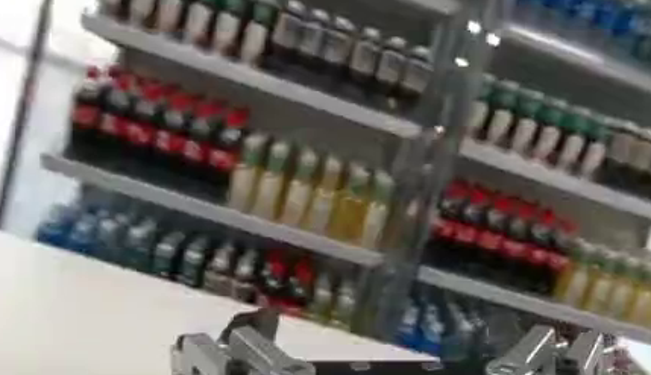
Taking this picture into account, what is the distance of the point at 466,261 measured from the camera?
1.404 m

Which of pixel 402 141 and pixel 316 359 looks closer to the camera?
pixel 316 359

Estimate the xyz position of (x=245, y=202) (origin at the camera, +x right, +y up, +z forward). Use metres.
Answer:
(-0.209, -0.041, 1.334)

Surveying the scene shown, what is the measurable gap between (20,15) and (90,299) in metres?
1.734

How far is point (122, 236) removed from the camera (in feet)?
4.395

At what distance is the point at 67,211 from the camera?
1.372 metres

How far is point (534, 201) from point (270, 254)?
88.7cm

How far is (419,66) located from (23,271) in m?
1.082

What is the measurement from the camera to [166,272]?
1337 mm

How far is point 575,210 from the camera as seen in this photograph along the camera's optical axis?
1.695m

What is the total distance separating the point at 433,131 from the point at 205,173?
1.979 feet

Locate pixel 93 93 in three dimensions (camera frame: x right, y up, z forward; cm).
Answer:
(-58.1, 23.6, 129.4)

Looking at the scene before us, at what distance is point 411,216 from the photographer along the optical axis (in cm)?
125.9

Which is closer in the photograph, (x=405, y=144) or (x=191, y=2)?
(x=191, y=2)

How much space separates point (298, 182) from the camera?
4.388 ft

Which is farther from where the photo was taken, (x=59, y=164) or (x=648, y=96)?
(x=648, y=96)

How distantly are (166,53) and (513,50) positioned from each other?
3.171ft

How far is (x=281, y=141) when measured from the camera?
139.6cm

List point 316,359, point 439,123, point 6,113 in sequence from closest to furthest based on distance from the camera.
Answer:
point 316,359 < point 439,123 < point 6,113

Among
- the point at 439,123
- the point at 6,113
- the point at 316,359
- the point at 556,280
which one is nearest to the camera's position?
the point at 316,359

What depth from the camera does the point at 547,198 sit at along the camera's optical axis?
166.9cm

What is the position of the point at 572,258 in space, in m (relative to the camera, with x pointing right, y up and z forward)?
(0.718, -0.207, 1.404)

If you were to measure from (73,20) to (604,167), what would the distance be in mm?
1752
